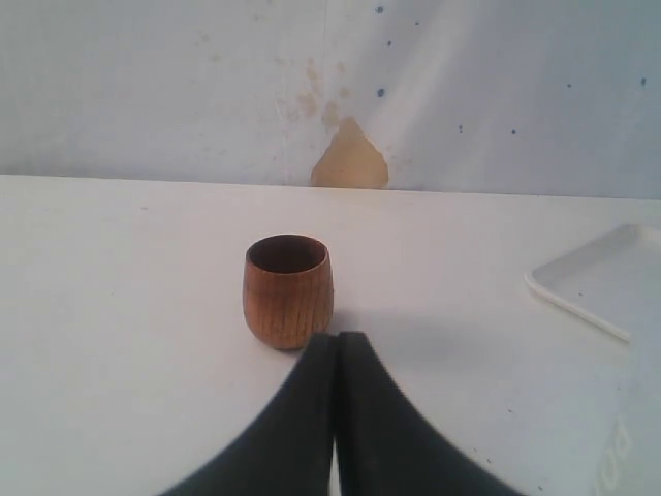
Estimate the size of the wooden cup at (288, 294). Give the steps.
True size: about 9.5 cm
Edge pixels: (288, 235), (288, 348)
Size in the image = 348 - 235 = 113 px
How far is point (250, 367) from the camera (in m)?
0.391
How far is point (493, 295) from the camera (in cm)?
49.0
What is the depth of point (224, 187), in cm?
70.9
